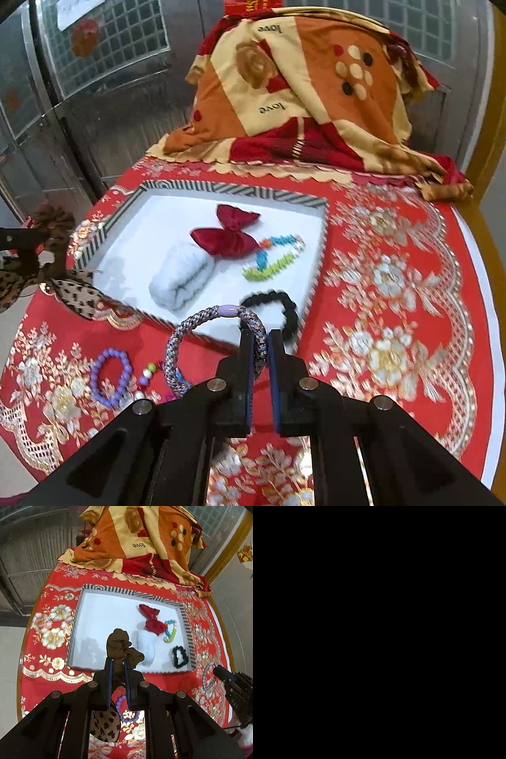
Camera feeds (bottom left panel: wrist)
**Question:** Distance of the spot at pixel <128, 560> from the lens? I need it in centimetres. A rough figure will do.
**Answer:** I'd estimate 42 cm.

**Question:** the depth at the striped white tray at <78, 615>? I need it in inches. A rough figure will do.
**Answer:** It's roughly 11 in from the lens.

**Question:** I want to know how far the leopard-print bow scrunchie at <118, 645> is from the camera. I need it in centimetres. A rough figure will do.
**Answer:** Close to 15 cm.

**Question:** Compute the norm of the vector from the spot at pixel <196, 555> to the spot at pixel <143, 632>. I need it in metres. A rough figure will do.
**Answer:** Roughly 0.77 m in a straight line.

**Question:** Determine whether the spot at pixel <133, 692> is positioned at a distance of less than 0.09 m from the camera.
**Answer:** Yes

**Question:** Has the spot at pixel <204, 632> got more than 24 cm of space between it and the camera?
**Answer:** Yes

